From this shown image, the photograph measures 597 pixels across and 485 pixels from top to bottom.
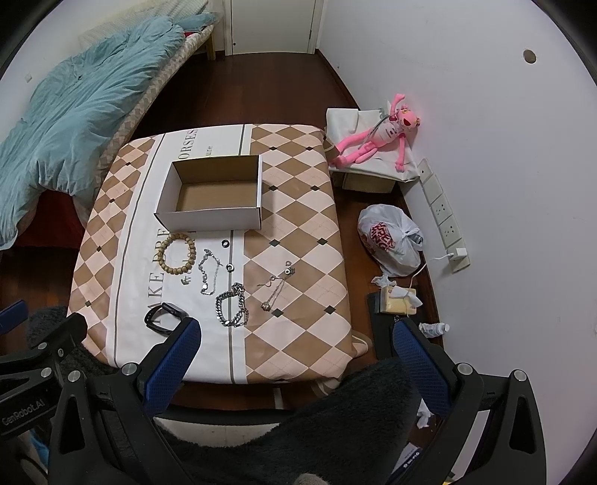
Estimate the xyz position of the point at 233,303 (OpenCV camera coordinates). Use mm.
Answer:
(-101, 79, 350)

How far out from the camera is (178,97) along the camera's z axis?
1254 mm

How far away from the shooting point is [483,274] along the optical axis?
52.2 centimetres

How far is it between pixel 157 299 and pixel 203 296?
88mm

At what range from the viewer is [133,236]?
37.3 centimetres

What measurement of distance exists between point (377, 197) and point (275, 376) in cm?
91.2

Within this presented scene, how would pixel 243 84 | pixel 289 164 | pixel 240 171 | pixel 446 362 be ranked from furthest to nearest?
1. pixel 243 84
2. pixel 289 164
3. pixel 240 171
4. pixel 446 362

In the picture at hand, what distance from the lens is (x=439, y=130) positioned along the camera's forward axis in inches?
24.04

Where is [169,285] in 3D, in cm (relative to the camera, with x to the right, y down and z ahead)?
(-21.6, 5.5, 34.8)

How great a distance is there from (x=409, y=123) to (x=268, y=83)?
123.0cm

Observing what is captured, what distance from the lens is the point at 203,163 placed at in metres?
0.384

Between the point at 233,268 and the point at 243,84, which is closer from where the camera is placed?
the point at 233,268

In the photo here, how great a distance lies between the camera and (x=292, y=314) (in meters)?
0.353

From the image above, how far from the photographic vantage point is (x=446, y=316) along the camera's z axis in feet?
2.282

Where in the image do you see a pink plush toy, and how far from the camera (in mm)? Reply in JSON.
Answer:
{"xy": [377, 135], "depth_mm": 824}

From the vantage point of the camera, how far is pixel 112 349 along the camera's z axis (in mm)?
287

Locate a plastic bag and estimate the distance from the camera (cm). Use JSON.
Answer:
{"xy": [390, 240], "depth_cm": 72.5}

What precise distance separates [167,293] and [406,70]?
3.715 feet

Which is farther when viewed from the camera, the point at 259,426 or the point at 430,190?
the point at 430,190
